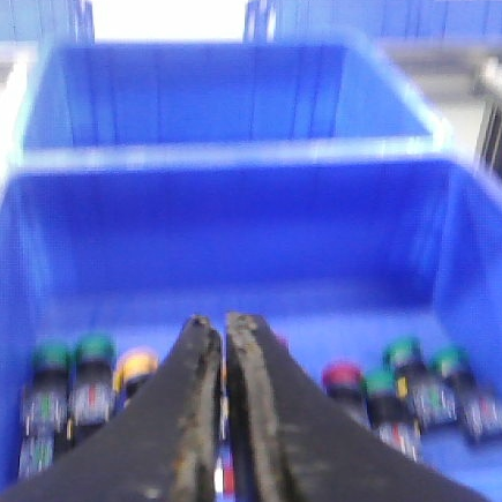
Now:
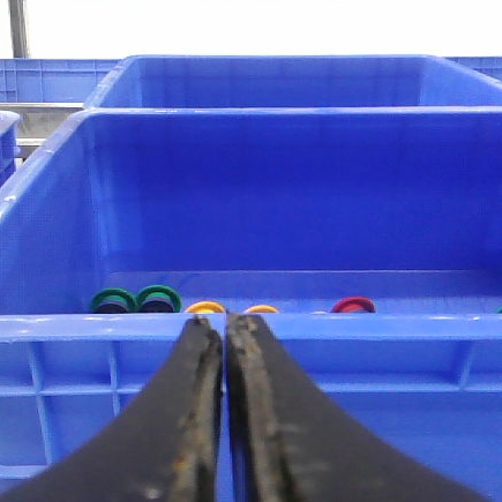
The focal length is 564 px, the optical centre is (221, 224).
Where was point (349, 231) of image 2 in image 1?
[269, 258]
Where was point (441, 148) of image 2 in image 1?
[350, 189]
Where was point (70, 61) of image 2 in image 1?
out of view
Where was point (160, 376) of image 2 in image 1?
on the gripper
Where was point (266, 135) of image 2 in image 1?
[190, 184]
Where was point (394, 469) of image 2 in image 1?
on the gripper
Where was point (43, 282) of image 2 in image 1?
out of view
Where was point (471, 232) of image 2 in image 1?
[376, 253]
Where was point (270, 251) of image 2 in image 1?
[198, 277]
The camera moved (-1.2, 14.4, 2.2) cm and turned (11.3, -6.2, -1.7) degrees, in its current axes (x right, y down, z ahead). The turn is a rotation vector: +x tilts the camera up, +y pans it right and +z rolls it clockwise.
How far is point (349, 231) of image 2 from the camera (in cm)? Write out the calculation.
Same point in image 1: (269, 258)
Lens distortion: small
With the camera's turn undone = (269, 258) rotated by (-11.3, 6.2, 1.7) degrees = (331, 376)
Shift in y = 376 - 231 = 145 px
Pixels from centre = 376 - 224 = 152 px
Depth = (focal length × move down - pixels from centre × move ahead) / shift = (564 × 14.4 - 152 × 2.2) / 145 = (8121.6 - 334.4) / 145 = 7787.2 / 145 = 53.7 cm
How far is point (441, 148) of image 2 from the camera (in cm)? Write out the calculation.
Same point in image 1: (350, 189)
Lens distortion: small
With the camera's turn undone = (350, 189) rotated by (-11.3, 6.2, 1.7) degrees = (417, 306)
Shift in y = 306 - 148 = 158 px
Pixels from centre = 306 - 224 = 82 px
Depth = (focal length × move down - pixels from centre × move ahead) / shift = (564 × 14.4 - 82 × 2.2) / 158 = (8121.6 - 180.4) / 158 = 7941.2 / 158 = 50.3 cm
